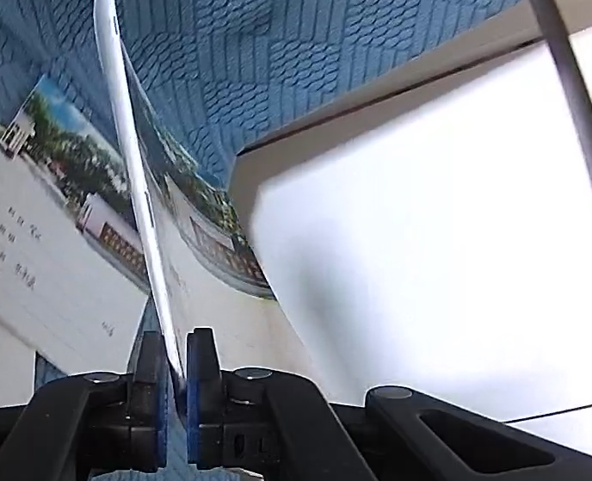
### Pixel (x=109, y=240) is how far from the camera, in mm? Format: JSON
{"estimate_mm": 492}

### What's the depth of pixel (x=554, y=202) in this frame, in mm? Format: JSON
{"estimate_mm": 567}

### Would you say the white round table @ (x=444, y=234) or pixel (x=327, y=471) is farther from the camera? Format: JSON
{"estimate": "white round table @ (x=444, y=234)"}

